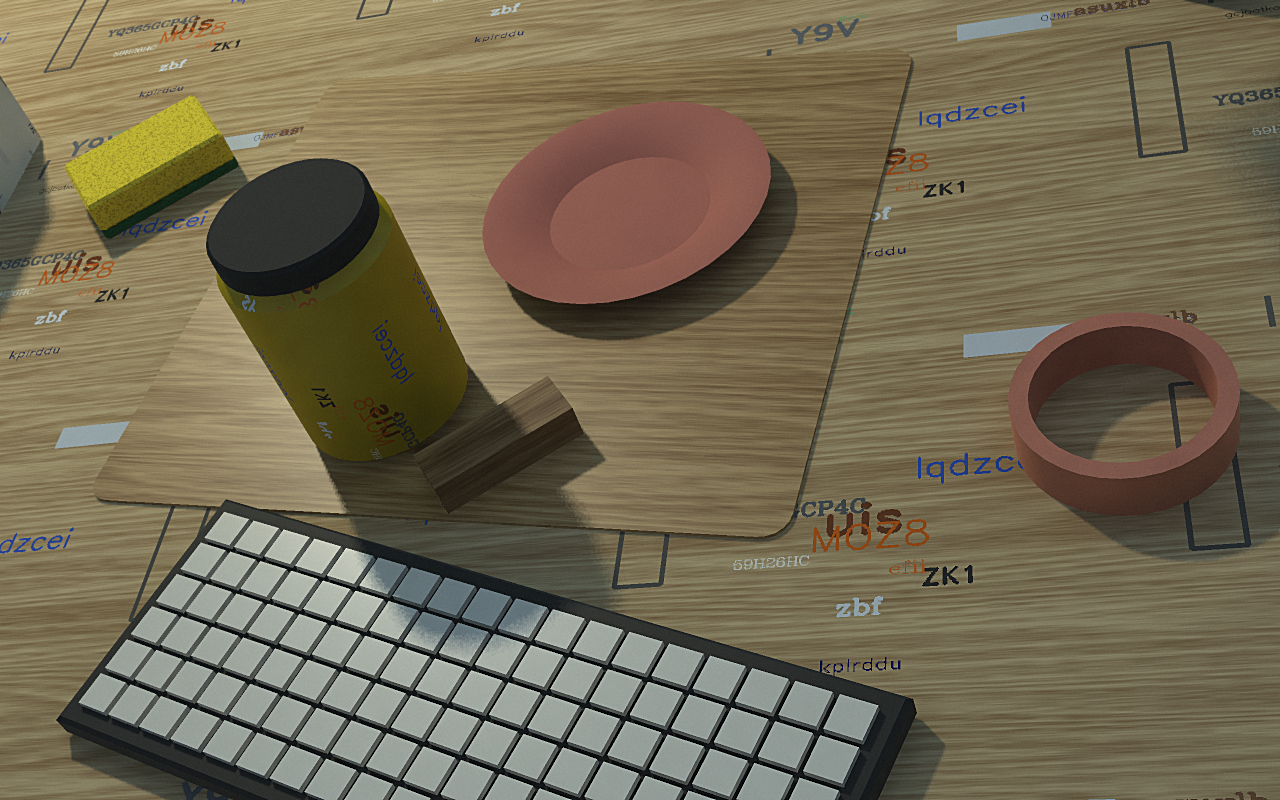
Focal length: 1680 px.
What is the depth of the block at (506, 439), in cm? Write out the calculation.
Real size ≈ 7.4 cm
Endpoints: (430, 484), (568, 403)
Size in the image = √((568 - 430)² + (484 - 403)²) = 160 px
Distance = focal length × real size / size in the image = 1680 × 7.4 / 160 = 77.7 cm
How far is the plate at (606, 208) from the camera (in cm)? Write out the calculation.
Real size ≈ 15.6 cm
Endpoints: (485, 249), (767, 155)
Size in the image = √((767 - 485)² + (249 - 155)²) = 297 px
Distance = focal length × real size / size in the image = 1680 × 15.6 / 297 = 88.2 cm
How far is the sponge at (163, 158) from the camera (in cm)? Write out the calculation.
Real size ≈ 9.0 cm
Endpoints: (84, 203), (217, 129)
Size in the image = √((217 - 84)² + (203 - 129)²) = 152 px
Distance = focal length × real size / size in the image = 1680 × 9.0 / 152 = 99.5 cm
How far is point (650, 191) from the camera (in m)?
0.896
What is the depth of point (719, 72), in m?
0.959
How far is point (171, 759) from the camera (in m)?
0.712
